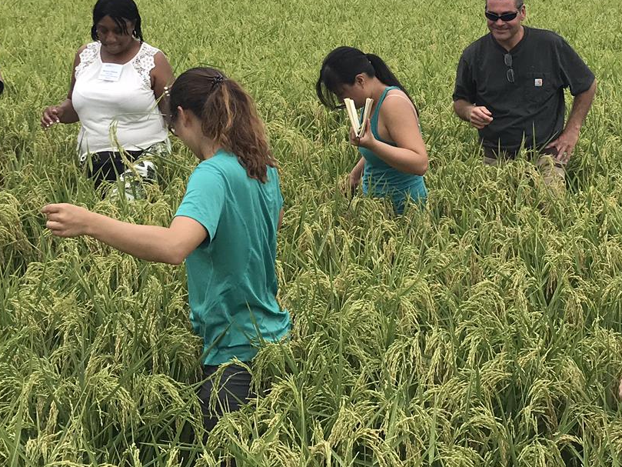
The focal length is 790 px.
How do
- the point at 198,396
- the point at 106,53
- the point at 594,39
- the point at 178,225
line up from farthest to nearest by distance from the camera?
the point at 594,39 > the point at 106,53 > the point at 198,396 > the point at 178,225

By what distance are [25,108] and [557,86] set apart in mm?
4734

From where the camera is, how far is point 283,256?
421cm

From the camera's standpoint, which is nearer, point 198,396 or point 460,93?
point 198,396

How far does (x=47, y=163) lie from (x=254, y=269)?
348 centimetres

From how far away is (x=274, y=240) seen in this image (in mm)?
2910

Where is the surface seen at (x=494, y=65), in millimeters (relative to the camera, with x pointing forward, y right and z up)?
(5498, 1265, 1158)

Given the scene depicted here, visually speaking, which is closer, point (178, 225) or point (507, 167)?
point (178, 225)

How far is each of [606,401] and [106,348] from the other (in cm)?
195

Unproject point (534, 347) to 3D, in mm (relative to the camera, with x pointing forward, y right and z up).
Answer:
(3143, 862, -437)

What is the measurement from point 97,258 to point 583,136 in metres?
4.50

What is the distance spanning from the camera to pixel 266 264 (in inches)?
113

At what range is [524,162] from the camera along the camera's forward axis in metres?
5.29

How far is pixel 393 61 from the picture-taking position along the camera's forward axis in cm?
1022

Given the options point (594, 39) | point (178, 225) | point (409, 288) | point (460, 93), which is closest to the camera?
point (178, 225)

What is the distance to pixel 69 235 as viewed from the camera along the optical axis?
2.37m

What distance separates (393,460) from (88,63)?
3485 mm

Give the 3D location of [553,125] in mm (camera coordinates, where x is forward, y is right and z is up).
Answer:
(5671, 1707, 769)

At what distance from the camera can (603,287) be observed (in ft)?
12.7

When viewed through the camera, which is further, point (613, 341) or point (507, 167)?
point (507, 167)

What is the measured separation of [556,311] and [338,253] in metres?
1.15

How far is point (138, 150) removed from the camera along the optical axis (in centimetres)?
496

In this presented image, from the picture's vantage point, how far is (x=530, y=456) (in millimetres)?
2652
